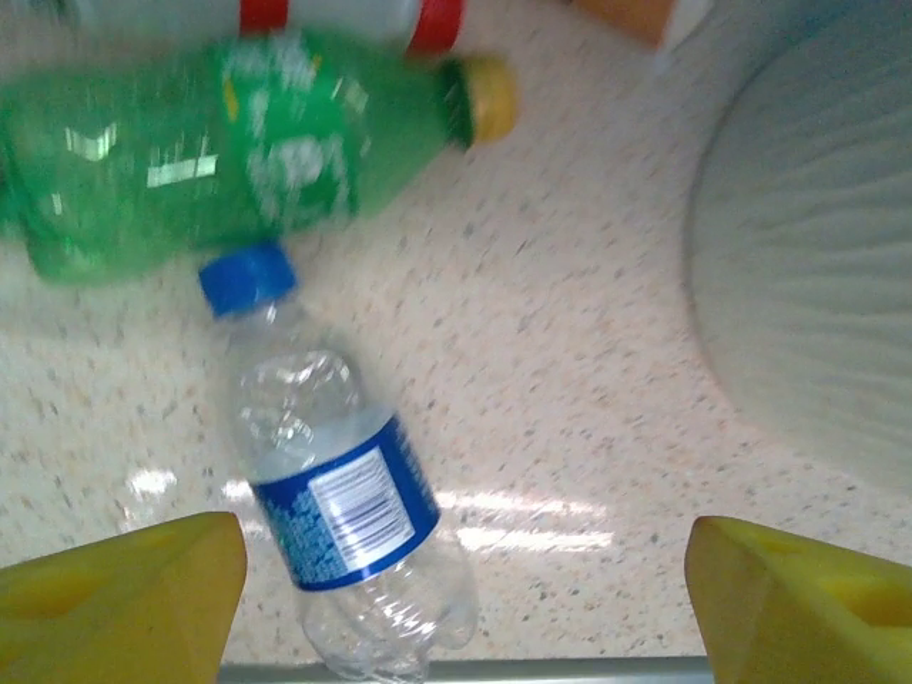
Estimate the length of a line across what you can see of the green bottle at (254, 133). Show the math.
Physical size: about 5.4 cm
Endpoints: (238, 41), (272, 236)
Size in pixels = sqrt((272 - 238)^2 + (236 - 41)^2) = 198 px
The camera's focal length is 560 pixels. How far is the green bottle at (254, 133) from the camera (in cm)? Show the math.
Depth = focal length * physical size / size in pixels = 560 * 5.4 / 198 = 15.3 cm
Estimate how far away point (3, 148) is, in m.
0.145
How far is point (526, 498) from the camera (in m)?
0.250
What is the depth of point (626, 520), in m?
0.265
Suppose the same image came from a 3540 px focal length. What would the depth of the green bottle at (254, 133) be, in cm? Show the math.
Depth = focal length * physical size / size in pixels = 3540 * 5.4 / 198 = 96.5 cm
